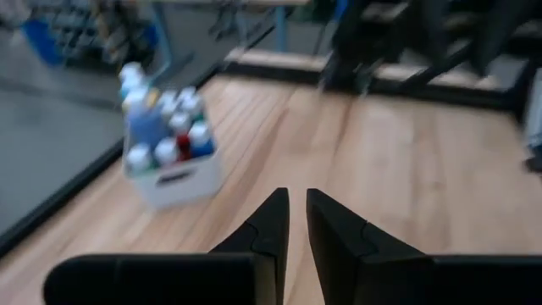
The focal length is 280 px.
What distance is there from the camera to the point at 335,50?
0.65 m

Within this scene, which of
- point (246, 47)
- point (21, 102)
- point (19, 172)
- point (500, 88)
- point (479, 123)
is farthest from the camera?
point (246, 47)

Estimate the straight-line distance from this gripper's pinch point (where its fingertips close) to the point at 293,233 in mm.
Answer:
294

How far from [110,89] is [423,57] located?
2978 mm

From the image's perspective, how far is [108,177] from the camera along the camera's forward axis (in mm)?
487

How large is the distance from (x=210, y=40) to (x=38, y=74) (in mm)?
1930

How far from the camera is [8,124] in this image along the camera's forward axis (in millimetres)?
2217

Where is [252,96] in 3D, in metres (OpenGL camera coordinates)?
(-0.052, 0.148, -0.691)

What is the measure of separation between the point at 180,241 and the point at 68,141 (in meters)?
2.15

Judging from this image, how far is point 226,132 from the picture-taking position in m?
0.58

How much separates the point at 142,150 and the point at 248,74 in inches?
17.85

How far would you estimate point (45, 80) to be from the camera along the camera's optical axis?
2825 millimetres

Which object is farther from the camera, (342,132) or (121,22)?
(121,22)

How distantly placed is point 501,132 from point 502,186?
0.17 m

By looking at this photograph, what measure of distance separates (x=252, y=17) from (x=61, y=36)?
215.9 centimetres

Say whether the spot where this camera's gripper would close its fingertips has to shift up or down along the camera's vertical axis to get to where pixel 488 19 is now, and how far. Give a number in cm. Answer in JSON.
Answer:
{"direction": "up", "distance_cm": 13.7}

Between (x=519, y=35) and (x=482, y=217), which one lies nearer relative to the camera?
(x=519, y=35)

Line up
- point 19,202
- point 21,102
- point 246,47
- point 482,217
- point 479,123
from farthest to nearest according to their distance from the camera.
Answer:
point 246,47 → point 21,102 → point 19,202 → point 479,123 → point 482,217

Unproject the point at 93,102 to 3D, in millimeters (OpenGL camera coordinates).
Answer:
(-1622, 477, -2454)

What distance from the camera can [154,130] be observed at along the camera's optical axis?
38.3cm

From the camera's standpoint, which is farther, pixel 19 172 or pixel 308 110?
pixel 19 172

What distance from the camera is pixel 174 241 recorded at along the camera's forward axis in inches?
15.19

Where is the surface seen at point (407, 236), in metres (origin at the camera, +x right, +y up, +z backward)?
(0.186, -0.113, -0.376)

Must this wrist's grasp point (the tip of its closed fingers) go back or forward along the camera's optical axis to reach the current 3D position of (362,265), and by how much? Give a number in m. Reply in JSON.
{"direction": "back", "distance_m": 0.054}

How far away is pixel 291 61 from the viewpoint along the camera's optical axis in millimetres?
819

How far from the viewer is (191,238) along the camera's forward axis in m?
0.39

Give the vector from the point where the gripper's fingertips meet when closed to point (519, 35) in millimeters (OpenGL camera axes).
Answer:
(227, 134, -152)
